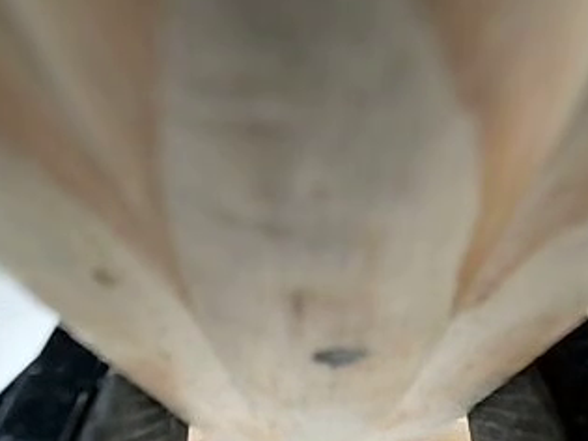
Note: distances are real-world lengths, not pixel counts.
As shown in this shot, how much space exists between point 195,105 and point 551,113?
27mm

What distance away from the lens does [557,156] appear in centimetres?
4.7

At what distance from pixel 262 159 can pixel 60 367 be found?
0.120 ft

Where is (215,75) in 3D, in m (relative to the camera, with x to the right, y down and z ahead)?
(-0.006, -0.010, 0.041)

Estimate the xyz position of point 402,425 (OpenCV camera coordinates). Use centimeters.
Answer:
(1.4, 2.7, 7.3)

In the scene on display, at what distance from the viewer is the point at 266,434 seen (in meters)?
0.074

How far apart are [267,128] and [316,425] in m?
0.043

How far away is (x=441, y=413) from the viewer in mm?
74

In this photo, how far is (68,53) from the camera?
4.2 centimetres

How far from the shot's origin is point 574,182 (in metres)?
0.049

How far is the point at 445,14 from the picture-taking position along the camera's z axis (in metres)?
0.038

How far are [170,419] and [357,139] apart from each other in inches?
1.97

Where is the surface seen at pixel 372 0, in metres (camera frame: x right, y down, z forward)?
(0.005, -0.014, 0.038)

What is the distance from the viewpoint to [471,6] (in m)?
0.038

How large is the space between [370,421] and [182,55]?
0.165 ft

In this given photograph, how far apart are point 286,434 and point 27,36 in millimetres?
55

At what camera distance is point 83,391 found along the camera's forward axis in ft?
0.201

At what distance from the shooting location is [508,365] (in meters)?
0.066
